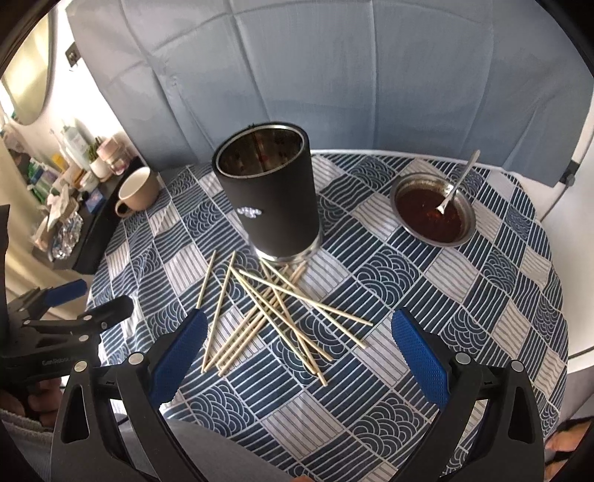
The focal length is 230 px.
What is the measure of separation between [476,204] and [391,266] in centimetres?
23.6

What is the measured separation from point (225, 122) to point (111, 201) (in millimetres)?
342

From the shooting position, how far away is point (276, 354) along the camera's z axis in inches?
10.44

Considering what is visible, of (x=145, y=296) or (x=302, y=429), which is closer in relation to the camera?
(x=302, y=429)

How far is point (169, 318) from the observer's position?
308mm

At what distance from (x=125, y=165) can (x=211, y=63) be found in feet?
1.209

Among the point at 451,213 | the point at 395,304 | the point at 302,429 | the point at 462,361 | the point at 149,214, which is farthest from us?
the point at 149,214

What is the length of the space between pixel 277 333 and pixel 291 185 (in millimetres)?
183

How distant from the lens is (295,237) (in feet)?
0.968

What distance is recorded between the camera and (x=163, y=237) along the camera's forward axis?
1.292 feet

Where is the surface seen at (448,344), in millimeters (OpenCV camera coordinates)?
(200, 129, 231)

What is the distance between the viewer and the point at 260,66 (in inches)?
11.21

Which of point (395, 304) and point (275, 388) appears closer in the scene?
point (275, 388)

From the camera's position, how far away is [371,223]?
1.128ft

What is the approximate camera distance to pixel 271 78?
0.996 ft

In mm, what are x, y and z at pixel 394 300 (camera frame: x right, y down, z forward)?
(130, 70, 276)

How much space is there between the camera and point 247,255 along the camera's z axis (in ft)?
1.140

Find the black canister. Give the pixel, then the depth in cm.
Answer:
(269, 206), 23.3 cm
